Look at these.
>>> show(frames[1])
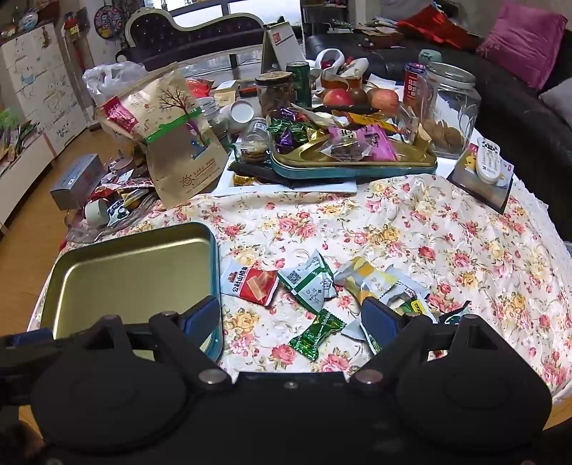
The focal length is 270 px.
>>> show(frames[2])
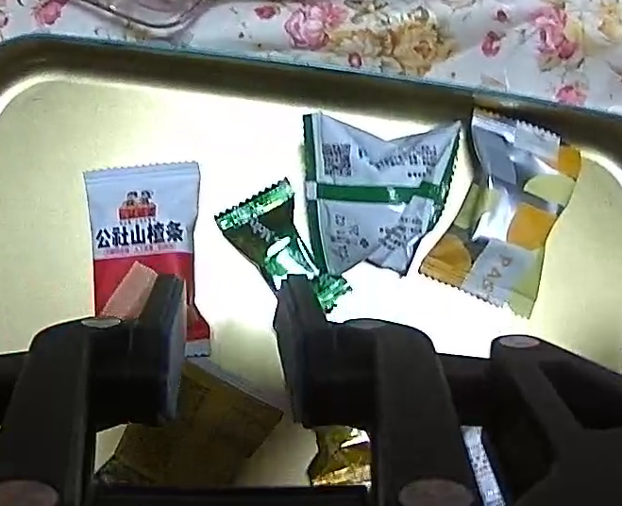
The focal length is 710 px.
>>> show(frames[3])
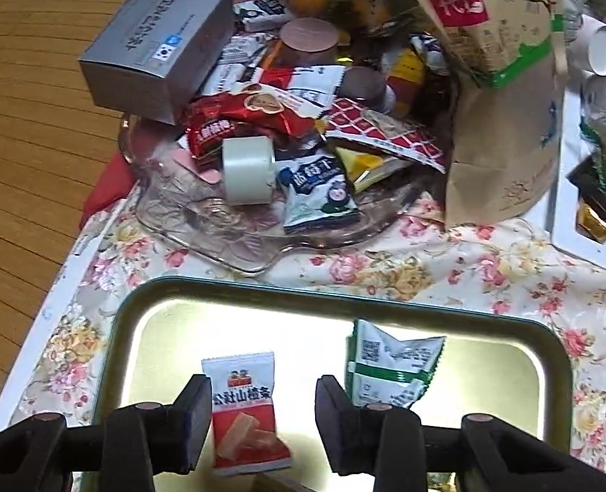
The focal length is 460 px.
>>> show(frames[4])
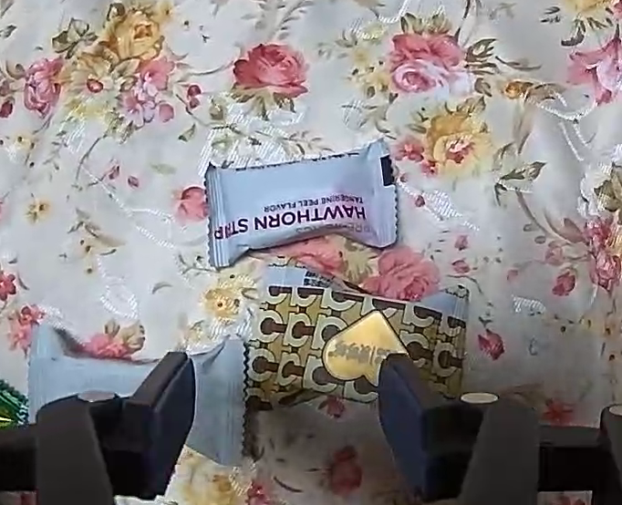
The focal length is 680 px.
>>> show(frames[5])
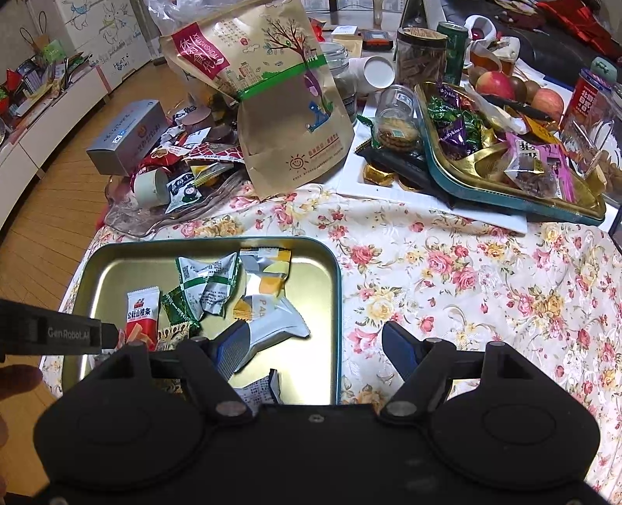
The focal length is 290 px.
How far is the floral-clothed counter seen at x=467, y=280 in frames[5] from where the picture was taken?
9.9 inches
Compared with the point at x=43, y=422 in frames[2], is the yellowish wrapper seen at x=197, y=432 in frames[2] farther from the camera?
yes
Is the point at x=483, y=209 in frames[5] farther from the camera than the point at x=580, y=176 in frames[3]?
no
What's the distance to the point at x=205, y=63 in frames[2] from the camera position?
10.1 inches
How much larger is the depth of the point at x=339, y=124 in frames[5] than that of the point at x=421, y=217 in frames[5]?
1.9 inches
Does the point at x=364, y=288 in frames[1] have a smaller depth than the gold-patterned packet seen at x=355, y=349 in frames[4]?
no
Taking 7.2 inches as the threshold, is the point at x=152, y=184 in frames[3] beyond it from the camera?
yes
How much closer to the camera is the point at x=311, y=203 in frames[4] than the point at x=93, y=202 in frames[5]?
23.6 inches
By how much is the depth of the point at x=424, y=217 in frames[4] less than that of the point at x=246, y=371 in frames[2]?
1.7 inches
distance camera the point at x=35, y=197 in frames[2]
10.5 inches
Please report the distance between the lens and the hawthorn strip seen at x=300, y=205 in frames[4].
8.4 inches
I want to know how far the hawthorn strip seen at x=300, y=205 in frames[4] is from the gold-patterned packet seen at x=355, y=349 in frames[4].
1.9 inches
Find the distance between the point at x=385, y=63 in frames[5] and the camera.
13.0 inches
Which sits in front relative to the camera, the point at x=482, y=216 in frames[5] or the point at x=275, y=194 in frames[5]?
the point at x=482, y=216 in frames[5]
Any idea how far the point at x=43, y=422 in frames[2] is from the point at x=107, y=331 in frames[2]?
1.2 inches
